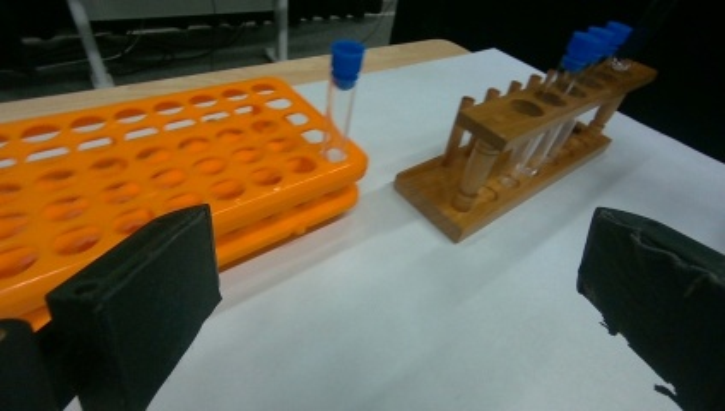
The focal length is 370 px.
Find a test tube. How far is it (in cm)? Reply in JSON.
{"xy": [347, 48], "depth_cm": 18.2}
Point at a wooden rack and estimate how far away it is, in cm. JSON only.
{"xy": [462, 189], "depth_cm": 25.0}
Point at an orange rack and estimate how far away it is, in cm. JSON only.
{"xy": [106, 166], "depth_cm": 19.8}
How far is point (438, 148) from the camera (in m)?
0.341
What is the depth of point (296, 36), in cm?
211.2
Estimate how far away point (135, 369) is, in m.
0.061
